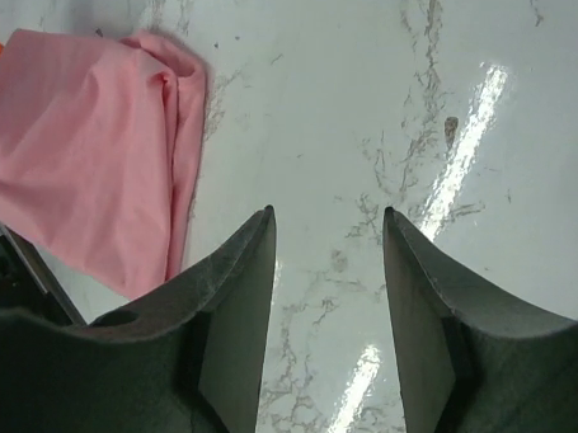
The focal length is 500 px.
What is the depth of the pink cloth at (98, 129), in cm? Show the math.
True size ≈ 19.3 cm
Edges: (54, 254), (132, 36)
Apparent size = √((132 - 54)² + (254 - 36)²) = 232 px
Distance from the camera = focal length · true size / apparent size = 500 · 19.3 / 232 = 41.6 cm
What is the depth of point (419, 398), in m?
0.09
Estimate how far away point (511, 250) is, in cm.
22.6
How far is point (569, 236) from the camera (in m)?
0.21
